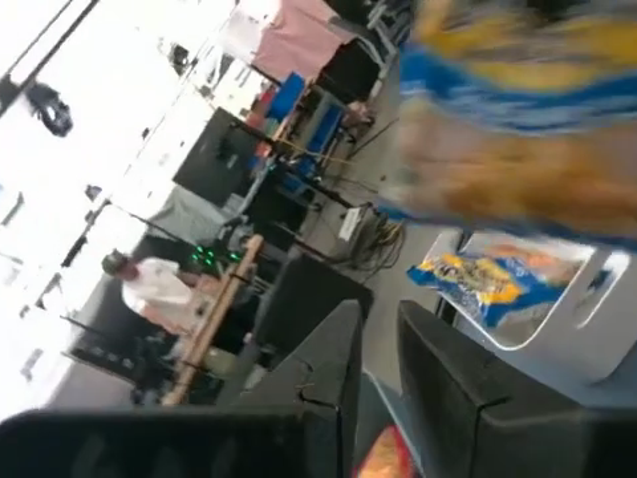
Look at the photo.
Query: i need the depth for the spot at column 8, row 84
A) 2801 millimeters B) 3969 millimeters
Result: B
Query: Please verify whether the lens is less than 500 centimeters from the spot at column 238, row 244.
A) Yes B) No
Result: A
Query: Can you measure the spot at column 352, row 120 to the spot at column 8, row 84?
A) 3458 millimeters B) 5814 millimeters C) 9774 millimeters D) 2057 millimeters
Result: A
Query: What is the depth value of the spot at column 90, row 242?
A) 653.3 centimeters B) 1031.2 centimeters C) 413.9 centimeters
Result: C
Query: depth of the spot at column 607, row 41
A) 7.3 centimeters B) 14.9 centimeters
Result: B
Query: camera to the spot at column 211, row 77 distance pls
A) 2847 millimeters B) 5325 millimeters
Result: B
